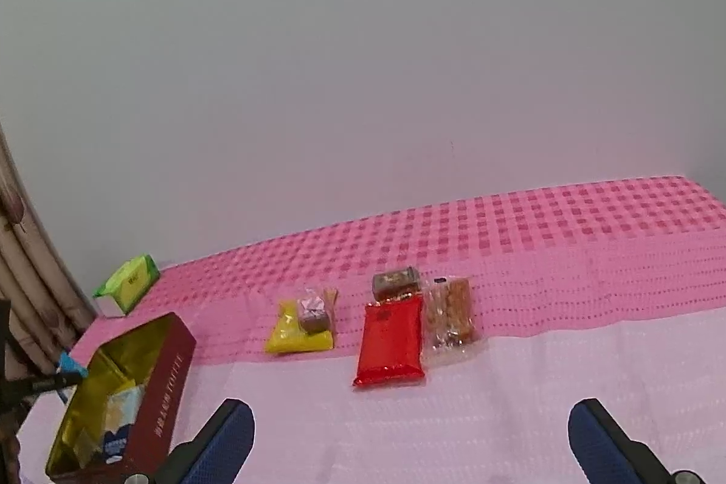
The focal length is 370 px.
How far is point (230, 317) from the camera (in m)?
0.47
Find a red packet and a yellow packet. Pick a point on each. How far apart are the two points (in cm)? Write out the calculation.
Red packet: pixel (393, 326), depth ≈ 35.3 cm
Yellow packet: pixel (289, 337), depth ≈ 37.5 cm
Difference in the image plane ≈ 11.2 cm
Depth difference = 37.5 - 35.3 = 2.2 cm
Distance = sqrt(difference in the image plane^2 + depth difference^2) = sqrt(11.2^2 + 2.2^2) = 11.4 cm
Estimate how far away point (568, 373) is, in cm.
27.1
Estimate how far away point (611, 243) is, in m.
0.38
